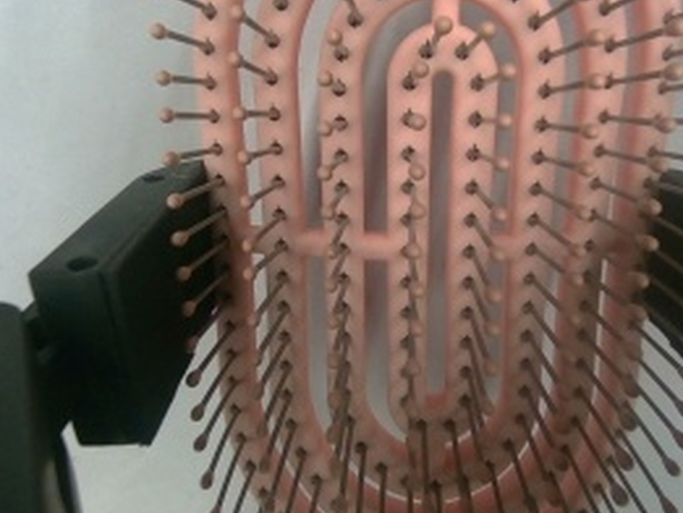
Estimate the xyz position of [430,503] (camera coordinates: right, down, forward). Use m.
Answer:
(0.019, 0.051, 0.117)

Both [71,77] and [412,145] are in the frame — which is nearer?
[412,145]

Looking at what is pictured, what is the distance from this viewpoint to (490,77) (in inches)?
3.70

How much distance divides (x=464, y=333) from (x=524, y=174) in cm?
3.4

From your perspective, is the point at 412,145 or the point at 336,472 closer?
the point at 412,145

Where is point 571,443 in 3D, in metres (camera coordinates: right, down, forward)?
(0.045, 0.037, 0.108)

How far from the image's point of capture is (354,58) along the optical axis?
98 mm

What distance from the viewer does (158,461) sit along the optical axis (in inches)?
5.80

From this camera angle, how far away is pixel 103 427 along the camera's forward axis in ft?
0.272

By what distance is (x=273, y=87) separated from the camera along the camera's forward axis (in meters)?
0.101

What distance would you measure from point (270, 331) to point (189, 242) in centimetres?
2.7

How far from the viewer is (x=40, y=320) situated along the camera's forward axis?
3.01 inches

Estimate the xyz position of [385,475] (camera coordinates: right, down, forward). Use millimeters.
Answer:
(10, 46, 122)

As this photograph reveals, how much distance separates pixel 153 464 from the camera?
0.484ft

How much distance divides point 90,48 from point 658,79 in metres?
0.109

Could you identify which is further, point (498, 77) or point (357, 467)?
point (357, 467)

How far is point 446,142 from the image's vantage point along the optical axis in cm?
10.7

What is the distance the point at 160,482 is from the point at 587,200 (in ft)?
0.403

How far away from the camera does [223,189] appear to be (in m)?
0.104

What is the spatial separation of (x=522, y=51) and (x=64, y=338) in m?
0.083

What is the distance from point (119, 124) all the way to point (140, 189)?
3.5 centimetres
